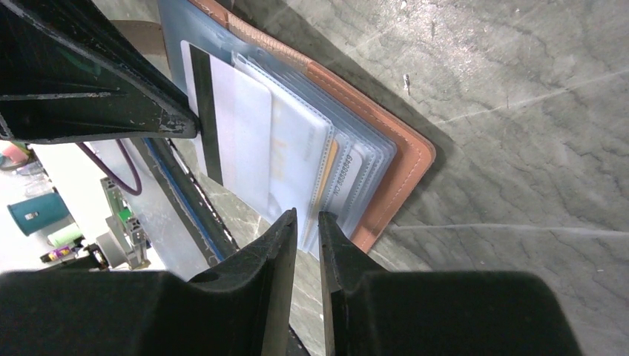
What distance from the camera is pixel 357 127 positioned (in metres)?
0.112

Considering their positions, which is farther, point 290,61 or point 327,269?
point 290,61

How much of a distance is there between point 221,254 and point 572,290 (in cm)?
32.6

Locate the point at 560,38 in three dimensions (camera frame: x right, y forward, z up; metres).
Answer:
(0.057, 0.076, 0.033)

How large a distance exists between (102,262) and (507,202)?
1145 millimetres

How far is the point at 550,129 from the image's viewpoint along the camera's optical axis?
8.5 centimetres

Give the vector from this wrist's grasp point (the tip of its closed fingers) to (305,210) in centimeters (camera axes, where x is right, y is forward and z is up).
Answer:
(-0.1, 0.5, 0.3)

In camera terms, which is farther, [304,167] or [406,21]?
[304,167]

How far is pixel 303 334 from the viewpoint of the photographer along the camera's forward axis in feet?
0.920

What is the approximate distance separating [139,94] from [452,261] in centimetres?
15.9

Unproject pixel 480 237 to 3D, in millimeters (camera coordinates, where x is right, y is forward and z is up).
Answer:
(57, 114, -22)

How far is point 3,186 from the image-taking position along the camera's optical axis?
2.404m

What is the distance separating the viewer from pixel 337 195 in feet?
0.435

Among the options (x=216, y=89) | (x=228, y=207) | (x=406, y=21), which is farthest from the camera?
(x=228, y=207)

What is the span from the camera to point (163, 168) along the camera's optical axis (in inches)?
14.78

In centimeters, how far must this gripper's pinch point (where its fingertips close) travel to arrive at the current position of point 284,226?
3.3

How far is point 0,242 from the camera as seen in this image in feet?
7.128

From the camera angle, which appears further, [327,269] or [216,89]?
[216,89]

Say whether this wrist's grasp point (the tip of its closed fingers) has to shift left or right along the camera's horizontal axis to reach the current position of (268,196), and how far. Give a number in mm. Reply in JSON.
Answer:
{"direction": "left", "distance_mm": 22}

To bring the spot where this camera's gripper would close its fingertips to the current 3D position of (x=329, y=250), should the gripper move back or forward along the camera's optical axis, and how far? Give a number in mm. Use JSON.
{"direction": "back", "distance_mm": 55}

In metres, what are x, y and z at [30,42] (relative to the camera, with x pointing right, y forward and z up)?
(-0.120, 0.132, 0.055)

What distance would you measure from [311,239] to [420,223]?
5.7 centimetres

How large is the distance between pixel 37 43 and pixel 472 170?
178mm

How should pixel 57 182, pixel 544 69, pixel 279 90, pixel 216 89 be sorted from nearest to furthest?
pixel 544 69, pixel 279 90, pixel 216 89, pixel 57 182

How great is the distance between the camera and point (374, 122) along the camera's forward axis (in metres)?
0.115

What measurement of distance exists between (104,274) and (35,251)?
2999 millimetres

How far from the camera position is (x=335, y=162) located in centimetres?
12.2
